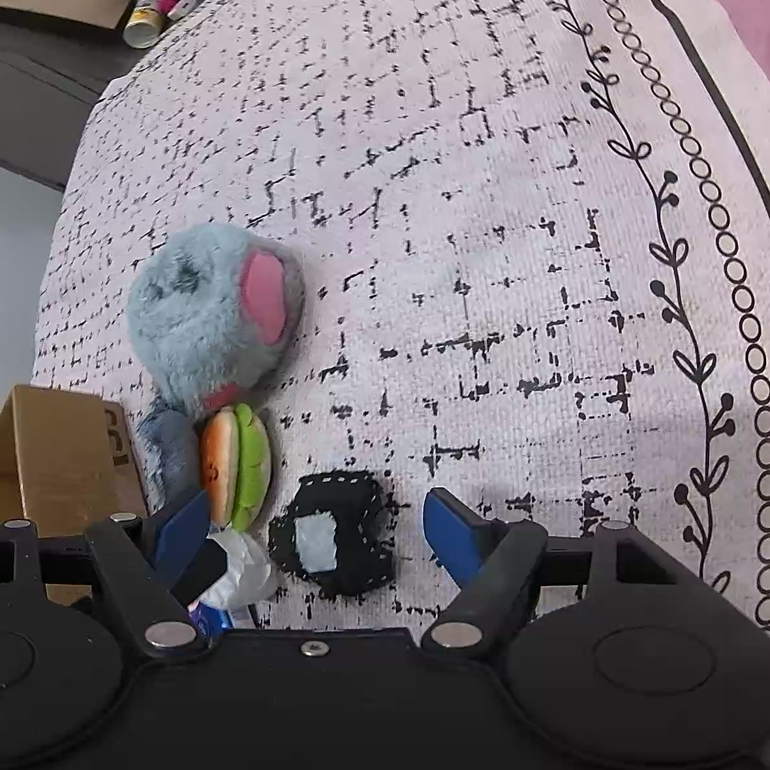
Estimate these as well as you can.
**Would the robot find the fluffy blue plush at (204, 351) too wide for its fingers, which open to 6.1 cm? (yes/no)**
yes

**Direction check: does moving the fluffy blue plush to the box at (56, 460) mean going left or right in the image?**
left

